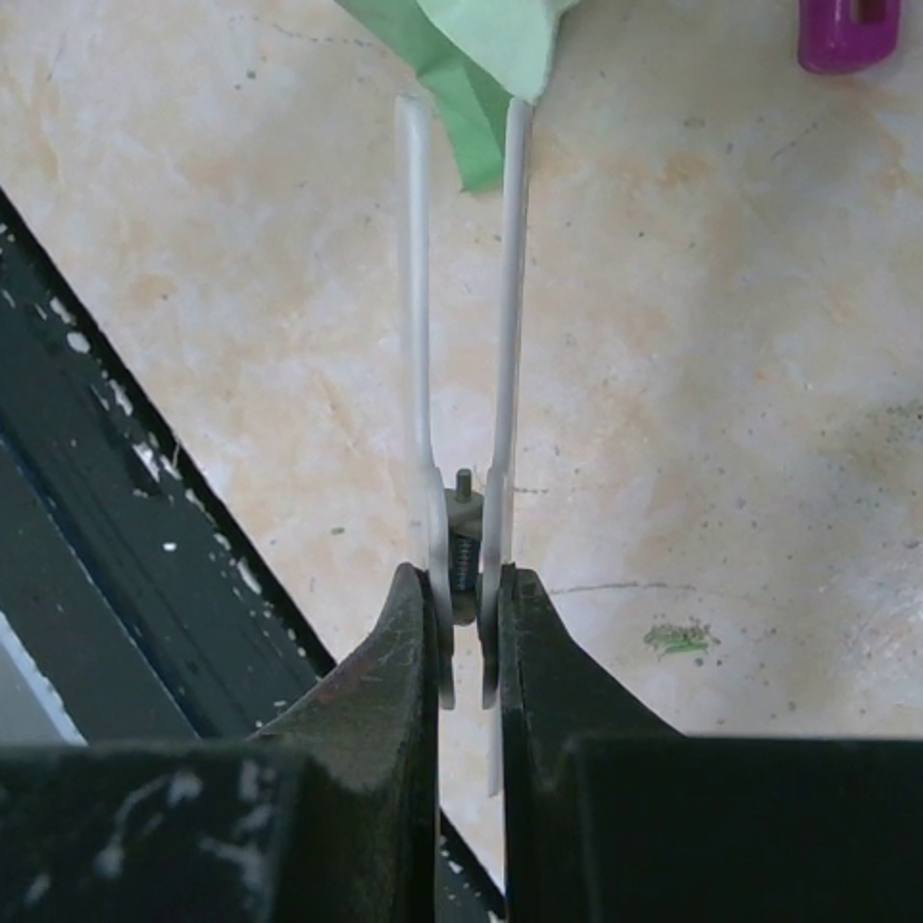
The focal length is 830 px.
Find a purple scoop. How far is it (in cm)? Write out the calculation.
Location: (862, 47)
Edge pixels: (800, 37), (897, 37)
Size in the image = 897 - 800 = 97 px
Real size ≈ 2.5 cm
Distance = focal length · real size / size in the image = 830 · 2.5 / 97 = 21.4 cm
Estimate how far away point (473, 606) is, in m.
0.132
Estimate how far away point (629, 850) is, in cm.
3.2
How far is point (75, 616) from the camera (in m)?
0.351
